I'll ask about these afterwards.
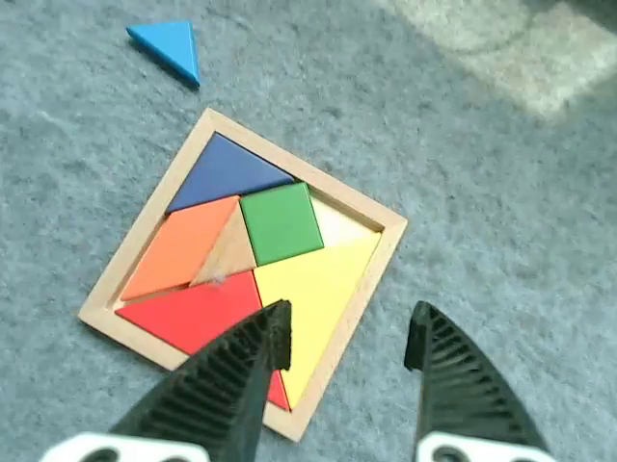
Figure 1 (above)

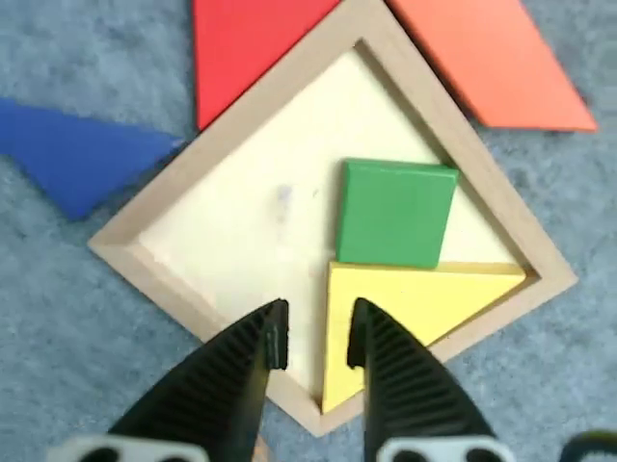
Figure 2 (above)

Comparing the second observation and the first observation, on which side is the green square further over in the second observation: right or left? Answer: right
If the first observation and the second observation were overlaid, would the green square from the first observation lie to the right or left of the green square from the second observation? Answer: left
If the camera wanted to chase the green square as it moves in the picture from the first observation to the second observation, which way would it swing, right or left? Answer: right
